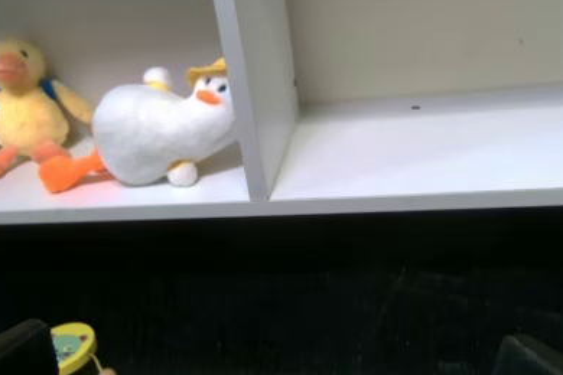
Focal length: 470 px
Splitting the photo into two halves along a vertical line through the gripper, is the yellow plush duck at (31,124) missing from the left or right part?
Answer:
right
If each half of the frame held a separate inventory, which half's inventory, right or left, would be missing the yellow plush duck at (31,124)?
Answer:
right
